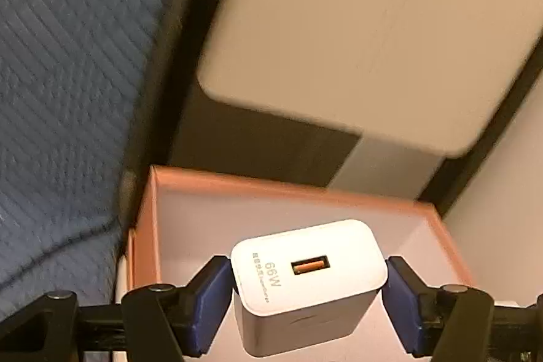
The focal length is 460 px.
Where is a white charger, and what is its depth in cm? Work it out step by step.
Pixel: (309, 287)
Endpoints: (236, 302), (387, 271)
Size in pixels = √((387 − 236)² + (302 − 271)²) = 154 px
Actual size ≈ 4.3 cm
Distance from the camera = focal length × actual size ÷ size in pixels = 460 × 4.3 ÷ 154 = 12.8 cm
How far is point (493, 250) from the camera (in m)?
0.620
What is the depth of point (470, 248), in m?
0.657
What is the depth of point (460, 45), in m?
0.413
